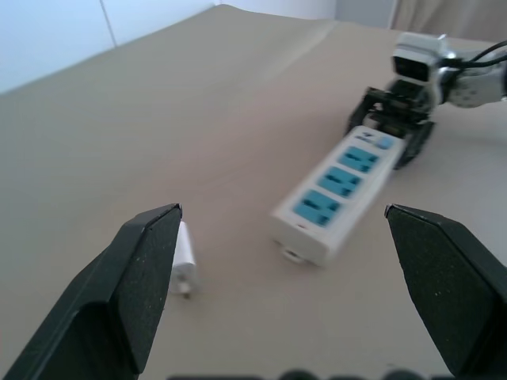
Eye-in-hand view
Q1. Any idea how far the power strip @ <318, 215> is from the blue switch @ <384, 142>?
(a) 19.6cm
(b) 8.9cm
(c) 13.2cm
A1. (c) 13.2cm

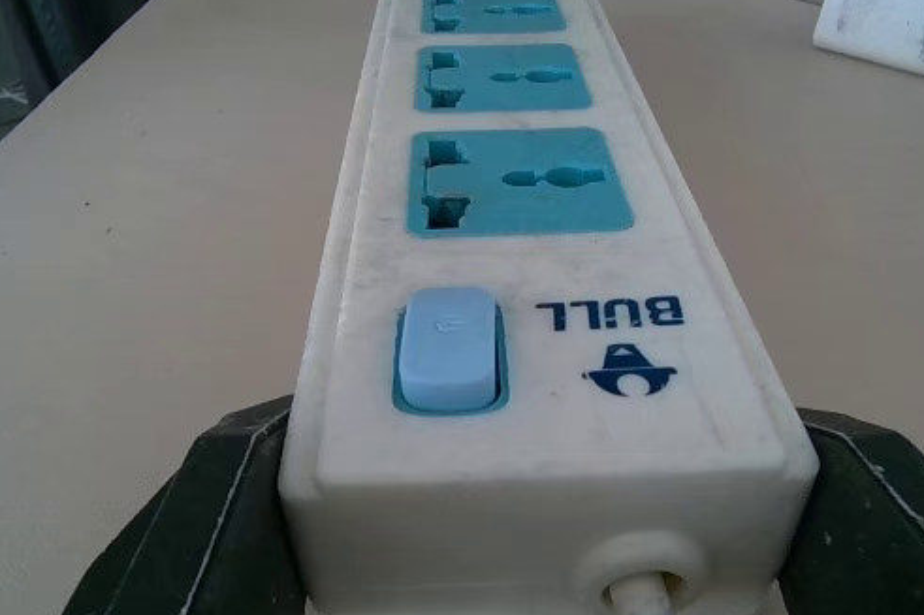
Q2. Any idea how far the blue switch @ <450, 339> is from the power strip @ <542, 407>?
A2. 1.3cm

